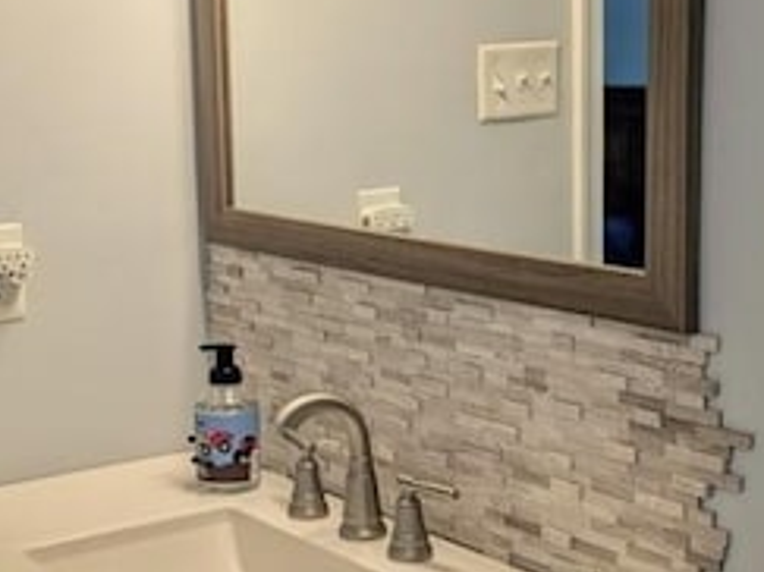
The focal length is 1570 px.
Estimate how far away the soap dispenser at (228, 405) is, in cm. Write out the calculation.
Edges: (225, 340), (225, 489)
Actual size: about 18.4 cm
Size in the image = 489 - 340 = 149 px
Distance from the camera = focal length * actual size / size in the image = 1570 * 18.4 / 149 = 193.9 cm
